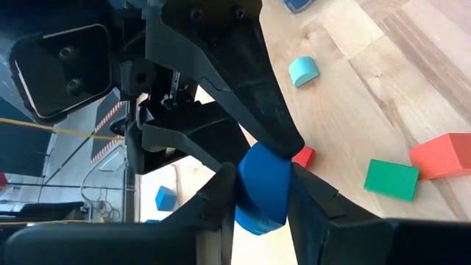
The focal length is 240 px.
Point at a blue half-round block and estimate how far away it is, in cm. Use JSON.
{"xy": [263, 168], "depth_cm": 9.8}
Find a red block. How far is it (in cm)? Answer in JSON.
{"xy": [440, 157], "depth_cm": 18.8}
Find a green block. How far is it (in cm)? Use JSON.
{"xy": [391, 180], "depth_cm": 20.6}
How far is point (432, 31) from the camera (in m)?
0.240
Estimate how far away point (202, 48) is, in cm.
9.9
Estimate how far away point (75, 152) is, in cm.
338.2
